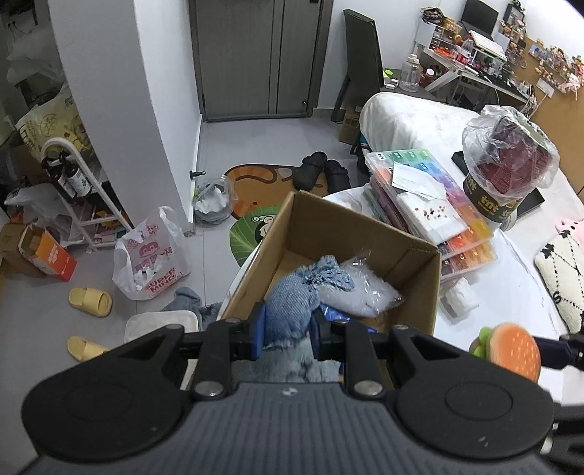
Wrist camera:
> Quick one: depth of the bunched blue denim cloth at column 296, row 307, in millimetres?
136 mm
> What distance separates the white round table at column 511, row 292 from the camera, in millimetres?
322 mm
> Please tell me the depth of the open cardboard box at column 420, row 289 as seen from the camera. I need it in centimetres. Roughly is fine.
24 cm
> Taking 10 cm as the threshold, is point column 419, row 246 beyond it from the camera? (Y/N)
Y
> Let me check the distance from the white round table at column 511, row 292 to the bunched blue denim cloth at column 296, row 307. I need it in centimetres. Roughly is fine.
40 cm
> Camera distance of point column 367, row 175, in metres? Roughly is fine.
1.45 m
